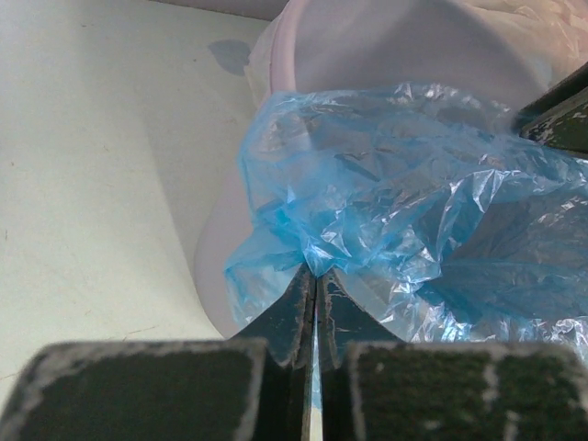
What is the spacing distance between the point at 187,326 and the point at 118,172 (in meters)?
0.164

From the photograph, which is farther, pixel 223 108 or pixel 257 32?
pixel 257 32

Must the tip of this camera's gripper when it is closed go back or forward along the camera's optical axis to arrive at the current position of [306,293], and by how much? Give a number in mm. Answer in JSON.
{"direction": "back", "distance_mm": 41}

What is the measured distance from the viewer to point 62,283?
13.34 inches

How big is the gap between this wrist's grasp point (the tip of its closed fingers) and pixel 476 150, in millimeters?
106

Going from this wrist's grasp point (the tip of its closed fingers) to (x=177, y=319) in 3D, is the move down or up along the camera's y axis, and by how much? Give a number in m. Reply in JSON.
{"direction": "down", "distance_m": 0.072}

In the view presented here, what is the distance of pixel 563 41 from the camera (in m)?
0.390

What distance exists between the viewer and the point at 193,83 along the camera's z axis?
47.6 centimetres

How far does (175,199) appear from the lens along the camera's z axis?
0.410m

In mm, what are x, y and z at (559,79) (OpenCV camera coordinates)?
(286, -152, 402)

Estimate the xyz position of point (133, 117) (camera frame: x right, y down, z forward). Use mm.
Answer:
(-167, -108, 425)

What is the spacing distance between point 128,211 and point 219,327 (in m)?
0.139

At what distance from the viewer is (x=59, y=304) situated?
332 millimetres

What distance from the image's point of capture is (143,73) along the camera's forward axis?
45.1cm

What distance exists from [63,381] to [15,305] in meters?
0.352

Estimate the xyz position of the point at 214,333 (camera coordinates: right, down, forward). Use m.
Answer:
(-0.074, 0.107, 0.376)

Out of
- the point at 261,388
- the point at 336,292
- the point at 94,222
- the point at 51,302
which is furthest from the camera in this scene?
the point at 94,222

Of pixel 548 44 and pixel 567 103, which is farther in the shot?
pixel 548 44

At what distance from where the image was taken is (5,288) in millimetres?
321

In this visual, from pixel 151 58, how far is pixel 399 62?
12.52 inches

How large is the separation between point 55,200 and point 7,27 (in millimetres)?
189

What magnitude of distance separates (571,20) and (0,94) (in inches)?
22.48

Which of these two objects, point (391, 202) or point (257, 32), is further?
point (257, 32)

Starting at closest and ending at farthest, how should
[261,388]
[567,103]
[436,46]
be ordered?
[261,388] < [567,103] < [436,46]

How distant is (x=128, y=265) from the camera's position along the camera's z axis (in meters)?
0.366

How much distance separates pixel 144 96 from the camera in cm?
44.0

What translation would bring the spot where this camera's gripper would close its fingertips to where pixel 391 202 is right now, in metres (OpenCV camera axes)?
(0.032, -0.026, 0.013)
